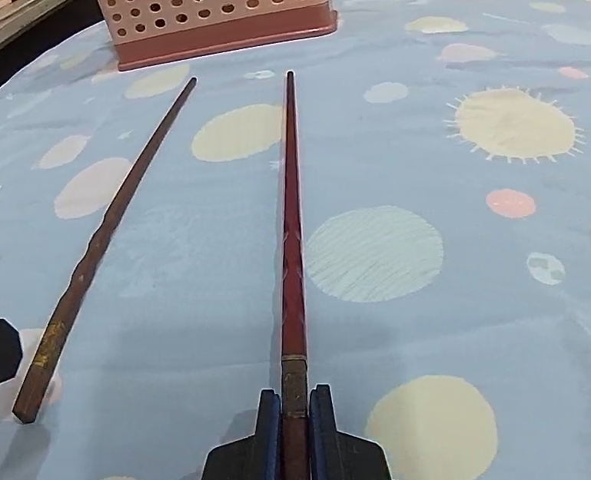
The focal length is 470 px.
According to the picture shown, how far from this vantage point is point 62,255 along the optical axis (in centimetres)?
19.9

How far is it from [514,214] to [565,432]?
0.282 ft

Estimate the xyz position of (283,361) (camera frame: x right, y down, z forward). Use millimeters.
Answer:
(-4, 35, 135)

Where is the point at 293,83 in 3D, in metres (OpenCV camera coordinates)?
(-0.001, -0.094, 0.274)

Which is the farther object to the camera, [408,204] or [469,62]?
[469,62]

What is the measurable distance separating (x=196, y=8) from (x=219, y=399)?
301 mm

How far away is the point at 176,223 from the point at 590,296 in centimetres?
16.1

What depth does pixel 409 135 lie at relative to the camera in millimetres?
213

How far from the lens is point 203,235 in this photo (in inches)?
7.38

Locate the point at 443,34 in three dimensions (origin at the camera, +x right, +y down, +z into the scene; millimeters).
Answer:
(102, -145, 301)

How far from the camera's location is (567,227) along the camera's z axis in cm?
15.6

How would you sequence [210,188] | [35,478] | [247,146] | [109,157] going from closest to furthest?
1. [35,478]
2. [210,188]
3. [247,146]
4. [109,157]

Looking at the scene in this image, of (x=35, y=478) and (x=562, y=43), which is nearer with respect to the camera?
(x=35, y=478)

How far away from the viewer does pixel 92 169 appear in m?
0.25

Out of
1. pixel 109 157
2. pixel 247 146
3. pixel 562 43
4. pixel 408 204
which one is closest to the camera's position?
pixel 408 204

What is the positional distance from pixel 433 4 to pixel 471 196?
266 mm

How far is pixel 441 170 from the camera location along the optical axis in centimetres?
19.1

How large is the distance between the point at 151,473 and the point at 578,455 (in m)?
0.12

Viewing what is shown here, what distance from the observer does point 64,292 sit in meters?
0.17

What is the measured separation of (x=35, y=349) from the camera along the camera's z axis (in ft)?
0.53

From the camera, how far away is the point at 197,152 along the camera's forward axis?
0.24 m

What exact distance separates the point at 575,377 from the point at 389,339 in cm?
5.7

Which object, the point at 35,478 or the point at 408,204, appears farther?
the point at 408,204
